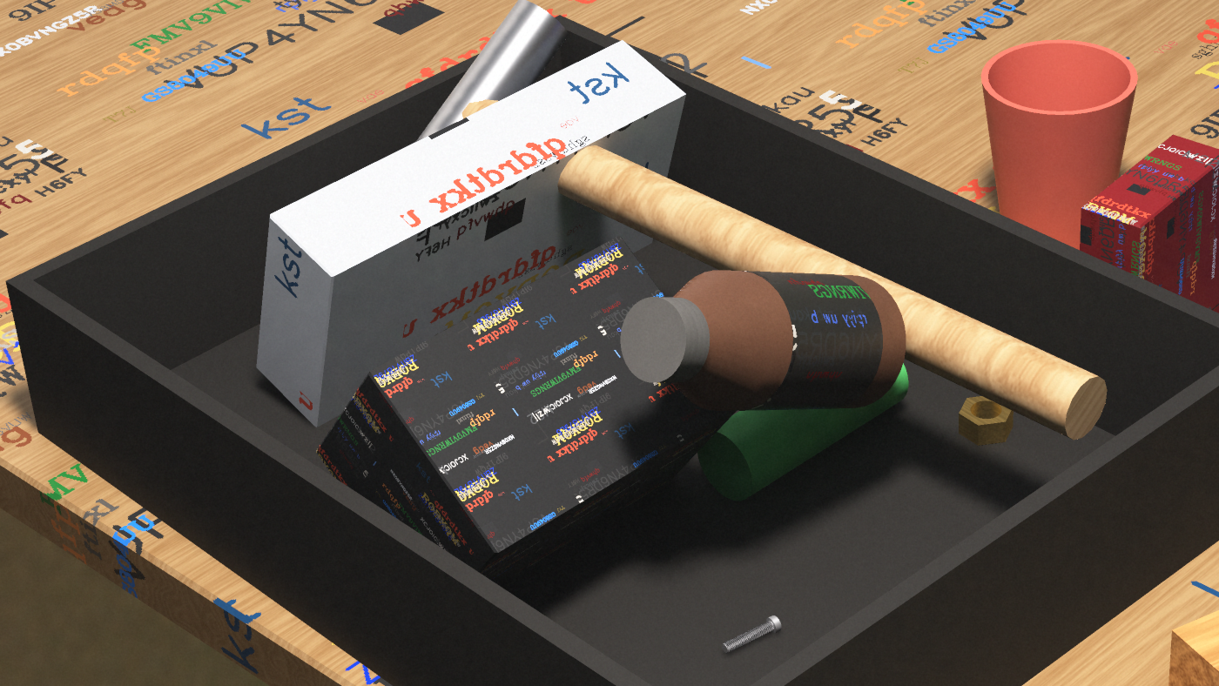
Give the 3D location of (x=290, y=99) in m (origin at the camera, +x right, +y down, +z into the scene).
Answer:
(-0.158, -0.120, 1.415)

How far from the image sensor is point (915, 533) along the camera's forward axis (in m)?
1.09

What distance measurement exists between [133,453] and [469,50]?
1.279 feet

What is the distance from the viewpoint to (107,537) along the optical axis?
1133 mm

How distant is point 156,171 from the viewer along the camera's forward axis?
1.36m

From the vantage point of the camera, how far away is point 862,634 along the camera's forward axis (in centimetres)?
93.5

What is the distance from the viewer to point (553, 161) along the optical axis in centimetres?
117.1

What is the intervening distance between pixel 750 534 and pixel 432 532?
0.438 ft

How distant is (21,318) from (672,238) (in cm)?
26.4

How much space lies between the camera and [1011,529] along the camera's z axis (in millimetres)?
975

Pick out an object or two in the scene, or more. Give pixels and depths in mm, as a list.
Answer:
- bolt (753, 634): 1042 mm
- hammer (771, 248): 1113 mm

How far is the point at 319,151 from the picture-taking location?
1228 mm

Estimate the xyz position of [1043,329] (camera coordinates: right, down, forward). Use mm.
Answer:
(173, -5, 1141)

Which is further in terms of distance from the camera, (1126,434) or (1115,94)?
(1115,94)

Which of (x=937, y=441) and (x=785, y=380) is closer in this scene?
(x=785, y=380)

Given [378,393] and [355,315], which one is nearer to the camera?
[378,393]

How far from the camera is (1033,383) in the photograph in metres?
1.03

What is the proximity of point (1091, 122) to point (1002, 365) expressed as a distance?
0.20 m
